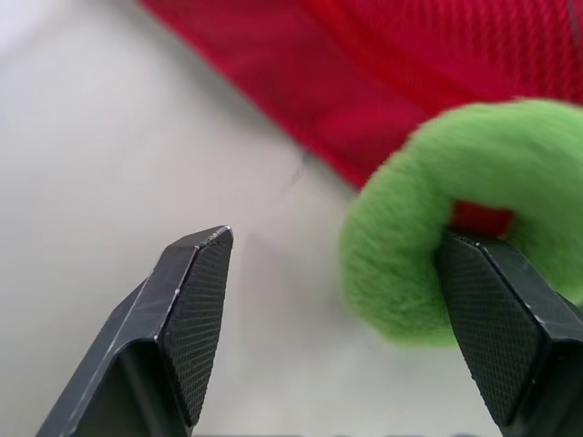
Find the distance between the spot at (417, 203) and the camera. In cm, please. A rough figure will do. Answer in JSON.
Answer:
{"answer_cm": 8}
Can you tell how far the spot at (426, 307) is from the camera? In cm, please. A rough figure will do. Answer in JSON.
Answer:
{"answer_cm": 9}
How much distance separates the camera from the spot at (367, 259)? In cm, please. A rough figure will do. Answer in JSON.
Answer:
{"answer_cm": 9}
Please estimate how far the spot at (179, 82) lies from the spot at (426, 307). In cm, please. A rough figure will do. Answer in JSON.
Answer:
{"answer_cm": 11}
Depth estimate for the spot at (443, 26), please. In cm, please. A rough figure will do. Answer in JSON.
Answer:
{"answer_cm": 12}
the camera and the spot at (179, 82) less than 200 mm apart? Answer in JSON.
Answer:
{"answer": true}
